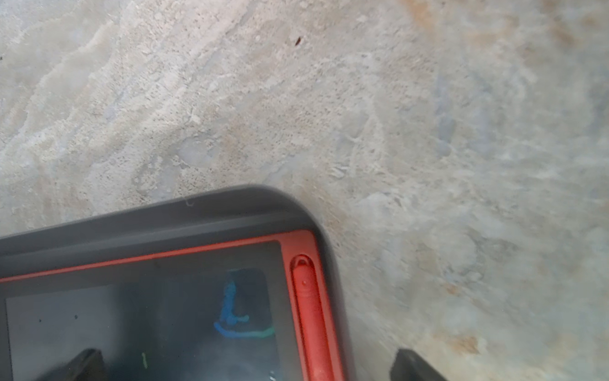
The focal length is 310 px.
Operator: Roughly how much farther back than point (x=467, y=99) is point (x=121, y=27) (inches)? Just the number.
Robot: 1.0
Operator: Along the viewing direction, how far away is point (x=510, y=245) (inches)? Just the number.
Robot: 5.0
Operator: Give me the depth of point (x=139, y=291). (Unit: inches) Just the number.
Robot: 5.8
